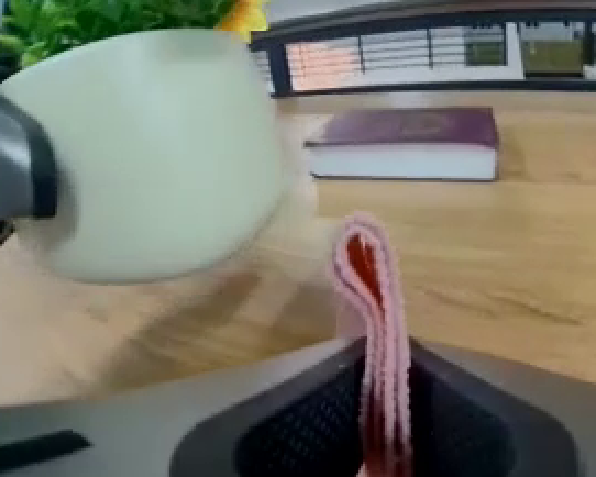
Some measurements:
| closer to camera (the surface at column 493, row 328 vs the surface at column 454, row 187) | The surface at column 493, row 328. |
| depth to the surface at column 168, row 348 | 0.237 m. |
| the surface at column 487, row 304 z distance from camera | 0.194 m. |
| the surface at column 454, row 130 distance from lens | 0.331 m. |
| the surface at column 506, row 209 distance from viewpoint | 0.266 m. |
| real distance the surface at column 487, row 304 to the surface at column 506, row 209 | 0.122 m. |
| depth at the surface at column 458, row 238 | 0.255 m. |
